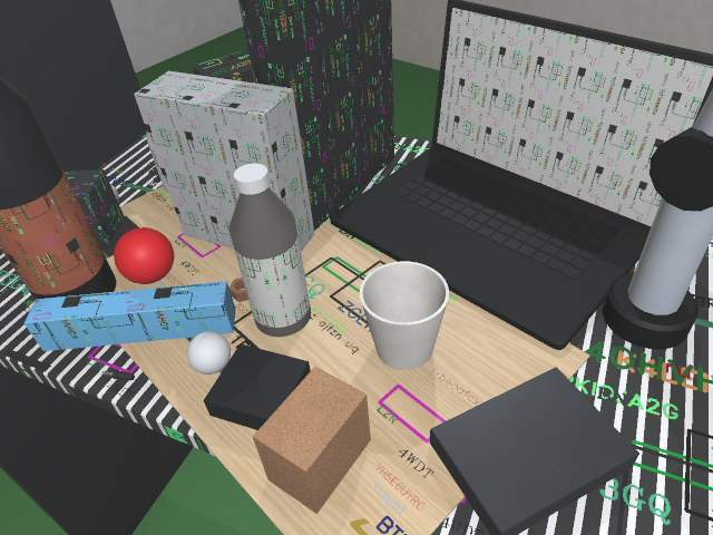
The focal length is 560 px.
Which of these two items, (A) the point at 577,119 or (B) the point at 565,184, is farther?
(B) the point at 565,184

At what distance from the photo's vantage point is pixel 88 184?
2.303 feet

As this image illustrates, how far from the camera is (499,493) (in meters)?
0.44

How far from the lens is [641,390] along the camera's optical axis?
1.727 ft

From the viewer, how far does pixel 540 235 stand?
67.4cm

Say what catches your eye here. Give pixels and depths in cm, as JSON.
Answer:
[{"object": "ball", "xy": [208, 352], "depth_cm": 54.2}, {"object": "laptop", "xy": [535, 165], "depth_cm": 73.4}, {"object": "box", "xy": [530, 453], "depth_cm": 45.9}]

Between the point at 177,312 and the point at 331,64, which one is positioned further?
the point at 331,64

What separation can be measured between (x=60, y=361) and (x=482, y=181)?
0.56 meters

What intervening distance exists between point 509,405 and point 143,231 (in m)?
0.44

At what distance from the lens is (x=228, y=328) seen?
602mm

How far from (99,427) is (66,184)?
0.80 m

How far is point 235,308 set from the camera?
25.05 inches

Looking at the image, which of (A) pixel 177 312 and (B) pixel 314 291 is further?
(B) pixel 314 291

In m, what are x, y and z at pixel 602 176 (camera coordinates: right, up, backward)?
(0.296, 0.109, -0.677)

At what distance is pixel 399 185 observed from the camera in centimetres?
77.1

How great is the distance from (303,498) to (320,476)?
0.03 m

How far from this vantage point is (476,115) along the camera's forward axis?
30.05 inches

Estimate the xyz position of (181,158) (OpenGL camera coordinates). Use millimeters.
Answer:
(-201, 124, -643)
